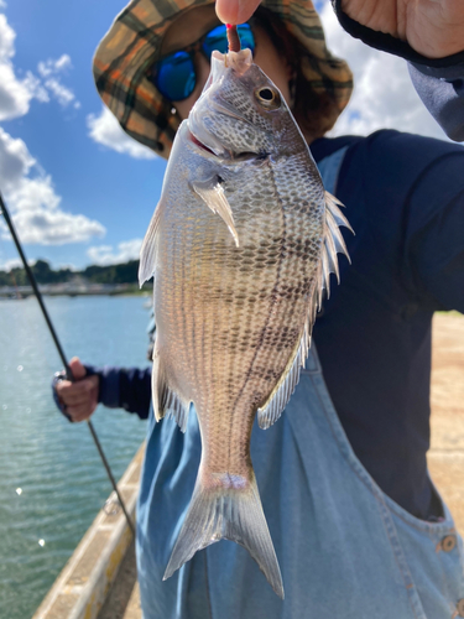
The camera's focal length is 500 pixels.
Now find how far the blue mirrored sunglasses located at x=183, y=62 is from the sunglass lens located at x=176, y=77. Reply in plain English. Answer: Around 17 mm, point to point.
Could you tell me whether the sunglass lens located at x=176, y=77 would fit into a gap 67 mm wide? Answer yes or no. Answer: Yes.
I'd like the distance from the camera to the sunglass lens located at x=176, y=77. Reply in plain English. Answer: Its depth is about 532 mm.
camera to the blue mirrored sunglasses distance pls
Reply in plain English. Answer: Somewhere near 529 mm.
